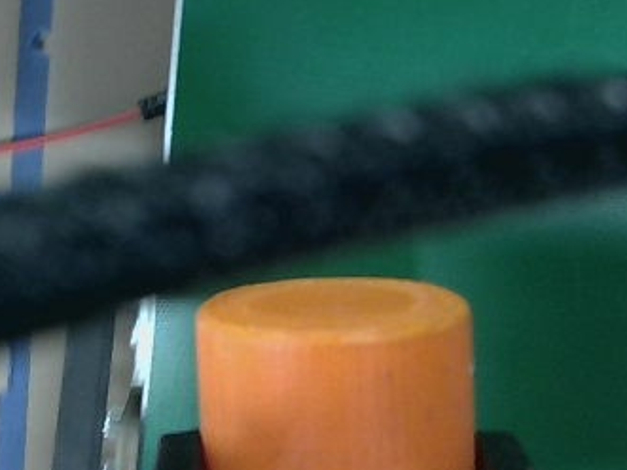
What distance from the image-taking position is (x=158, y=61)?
0.272 metres

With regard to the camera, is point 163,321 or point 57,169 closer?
point 163,321

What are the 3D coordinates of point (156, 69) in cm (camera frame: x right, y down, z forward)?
(-5.0, -5.2, 27.3)

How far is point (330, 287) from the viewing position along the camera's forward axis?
16.2cm

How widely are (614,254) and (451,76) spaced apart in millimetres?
60

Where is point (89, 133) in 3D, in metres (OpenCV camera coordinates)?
(-0.071, -0.032, 0.276)

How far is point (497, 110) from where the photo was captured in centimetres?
21.1

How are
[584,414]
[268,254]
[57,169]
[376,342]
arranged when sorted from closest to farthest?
[376,342], [268,254], [584,414], [57,169]

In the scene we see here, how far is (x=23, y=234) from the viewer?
0.234 m

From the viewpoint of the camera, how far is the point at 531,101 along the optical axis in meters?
0.212

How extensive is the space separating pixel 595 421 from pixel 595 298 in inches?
1.27

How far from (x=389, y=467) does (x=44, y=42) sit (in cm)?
18.9

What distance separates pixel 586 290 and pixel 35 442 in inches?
7.39

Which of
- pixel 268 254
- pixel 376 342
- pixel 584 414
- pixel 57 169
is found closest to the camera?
pixel 376 342

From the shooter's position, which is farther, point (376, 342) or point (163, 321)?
point (163, 321)

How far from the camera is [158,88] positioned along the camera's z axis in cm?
27.4

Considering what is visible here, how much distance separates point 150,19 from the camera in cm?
26.9

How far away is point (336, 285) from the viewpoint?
163 millimetres

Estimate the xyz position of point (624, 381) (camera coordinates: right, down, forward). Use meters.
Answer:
(0.078, 0.037, 0.230)

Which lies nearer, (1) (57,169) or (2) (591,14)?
(2) (591,14)

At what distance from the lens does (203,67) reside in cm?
20.4

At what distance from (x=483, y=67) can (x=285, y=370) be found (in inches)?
4.25

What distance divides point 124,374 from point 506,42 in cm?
13.3
